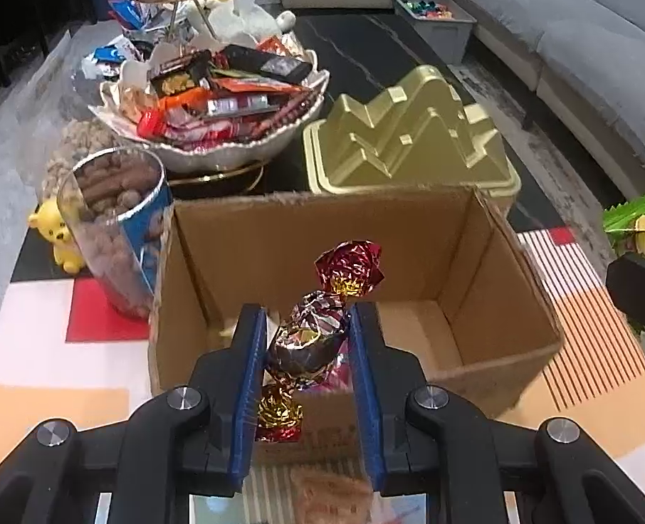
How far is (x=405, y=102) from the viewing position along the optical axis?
35.3 centimetres

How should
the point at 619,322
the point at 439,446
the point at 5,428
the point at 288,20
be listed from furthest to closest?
the point at 288,20
the point at 619,322
the point at 5,428
the point at 439,446

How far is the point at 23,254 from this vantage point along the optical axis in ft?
1.455

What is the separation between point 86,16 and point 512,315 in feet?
8.682

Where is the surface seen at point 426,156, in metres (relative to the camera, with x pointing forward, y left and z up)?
(0.366, -0.091, 0.090)

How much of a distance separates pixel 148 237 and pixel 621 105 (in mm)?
1036

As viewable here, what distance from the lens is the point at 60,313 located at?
399 mm

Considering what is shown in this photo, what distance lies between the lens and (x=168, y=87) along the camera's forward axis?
50.1 cm

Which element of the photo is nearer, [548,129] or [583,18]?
[583,18]

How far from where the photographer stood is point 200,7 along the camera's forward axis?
0.698 meters

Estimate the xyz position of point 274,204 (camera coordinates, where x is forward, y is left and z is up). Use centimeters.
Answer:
(30.1, 3.3, 4.0)

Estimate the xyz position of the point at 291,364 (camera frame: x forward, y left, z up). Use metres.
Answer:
(0.110, 0.008, -0.026)

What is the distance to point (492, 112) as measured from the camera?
1.392 metres

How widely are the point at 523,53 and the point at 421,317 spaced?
4.004 feet

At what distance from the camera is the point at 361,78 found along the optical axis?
0.712 meters

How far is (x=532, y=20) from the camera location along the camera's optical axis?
108.9cm

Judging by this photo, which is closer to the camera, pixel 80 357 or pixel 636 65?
pixel 80 357

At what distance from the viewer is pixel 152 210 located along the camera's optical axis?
1.042 feet

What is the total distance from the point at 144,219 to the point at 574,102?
1.181 meters

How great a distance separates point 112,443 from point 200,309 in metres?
0.297

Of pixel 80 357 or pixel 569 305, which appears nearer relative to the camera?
pixel 80 357

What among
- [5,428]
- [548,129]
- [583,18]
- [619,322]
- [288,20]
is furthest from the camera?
[548,129]

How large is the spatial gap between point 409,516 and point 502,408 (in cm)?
11.3
